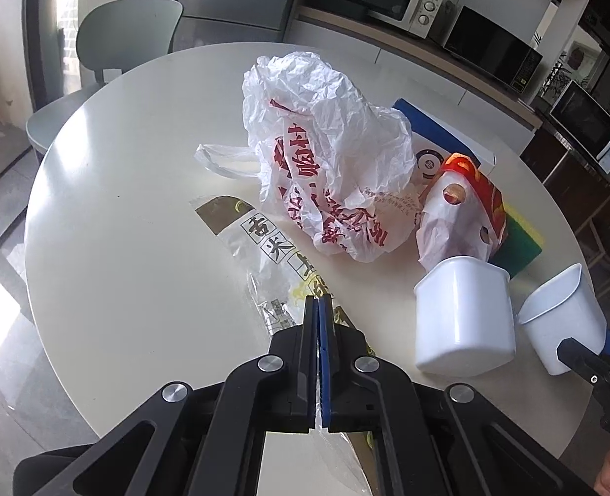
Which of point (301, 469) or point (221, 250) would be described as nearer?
point (301, 469)

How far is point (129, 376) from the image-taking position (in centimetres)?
13.5

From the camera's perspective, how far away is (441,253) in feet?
0.62

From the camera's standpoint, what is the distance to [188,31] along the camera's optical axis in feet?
3.27

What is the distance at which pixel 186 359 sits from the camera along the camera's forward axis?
15.1 centimetres

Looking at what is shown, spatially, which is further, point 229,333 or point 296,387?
point 229,333

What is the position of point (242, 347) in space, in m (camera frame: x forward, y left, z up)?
(0.164, 0.036, -0.057)

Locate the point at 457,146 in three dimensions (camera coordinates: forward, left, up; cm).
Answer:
(24.9, -14.3, 9.5)

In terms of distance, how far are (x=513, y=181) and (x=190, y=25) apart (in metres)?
1.32

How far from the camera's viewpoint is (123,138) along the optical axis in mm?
246

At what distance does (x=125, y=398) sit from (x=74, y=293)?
75 millimetres

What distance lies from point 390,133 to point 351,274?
0.10 meters

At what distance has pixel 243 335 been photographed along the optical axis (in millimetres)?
169

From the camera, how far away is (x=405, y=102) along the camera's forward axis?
10.31 inches

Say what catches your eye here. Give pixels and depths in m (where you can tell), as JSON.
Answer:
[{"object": "clear printed wrapper", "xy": [263, 252]}, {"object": "white round table", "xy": [115, 227], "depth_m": 0.187}, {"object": "grey chair", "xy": [124, 35], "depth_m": 0.682}]

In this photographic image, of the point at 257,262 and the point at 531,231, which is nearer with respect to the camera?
the point at 257,262

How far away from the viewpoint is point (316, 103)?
16.5 cm

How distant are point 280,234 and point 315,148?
2.41 inches
